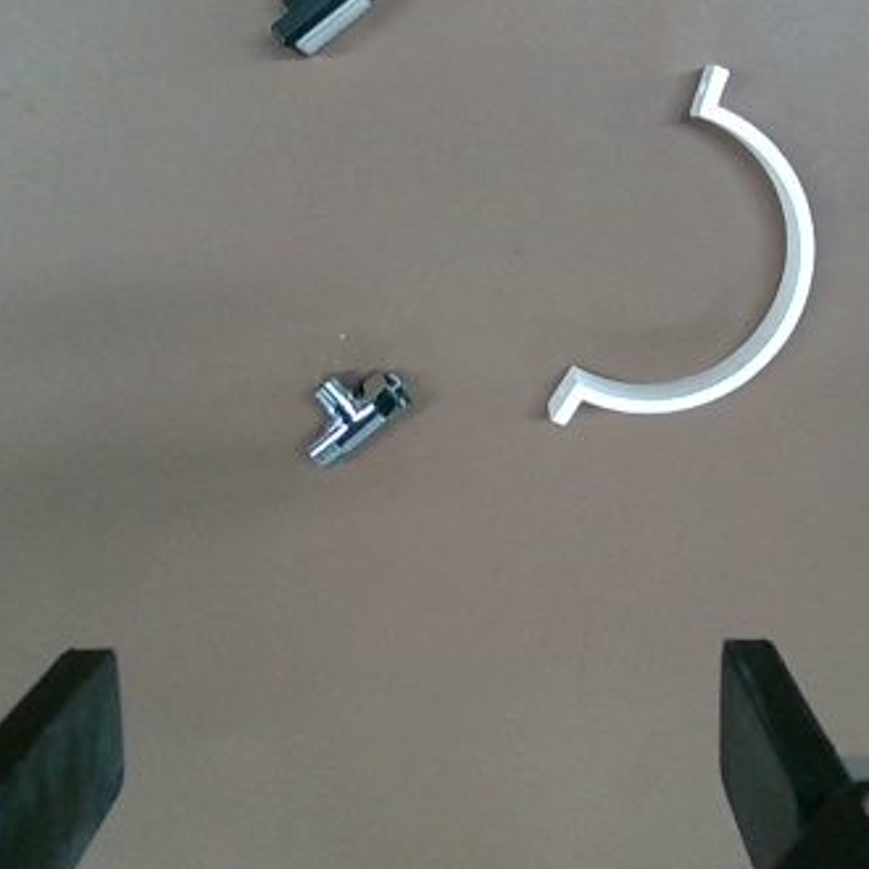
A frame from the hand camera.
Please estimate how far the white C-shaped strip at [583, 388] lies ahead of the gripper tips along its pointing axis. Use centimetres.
Around 35.7 centimetres forward.
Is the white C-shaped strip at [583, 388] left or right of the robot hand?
Right!
